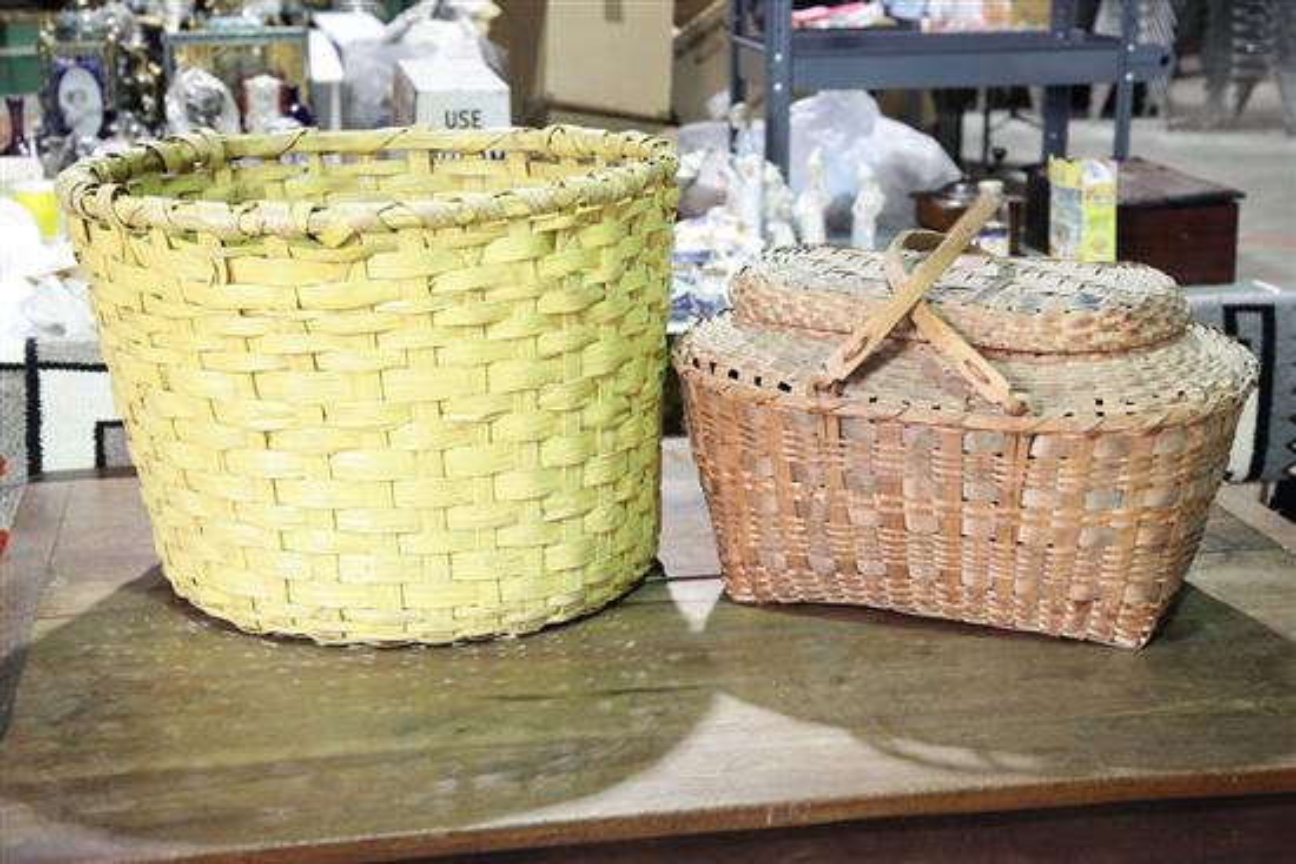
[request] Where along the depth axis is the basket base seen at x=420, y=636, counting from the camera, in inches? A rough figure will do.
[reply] It's roughly 81 inches from the lens.
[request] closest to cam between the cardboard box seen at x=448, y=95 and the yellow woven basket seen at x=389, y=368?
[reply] It's the yellow woven basket.
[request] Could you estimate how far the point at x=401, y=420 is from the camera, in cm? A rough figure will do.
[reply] Its depth is about 196 centimeters.
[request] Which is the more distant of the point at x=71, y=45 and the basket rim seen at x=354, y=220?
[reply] The more distant is the point at x=71, y=45.
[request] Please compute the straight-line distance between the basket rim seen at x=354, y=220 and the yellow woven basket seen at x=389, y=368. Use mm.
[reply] Best guess: 117 millimeters.
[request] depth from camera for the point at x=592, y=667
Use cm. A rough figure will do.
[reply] Somewhere near 204 centimeters.
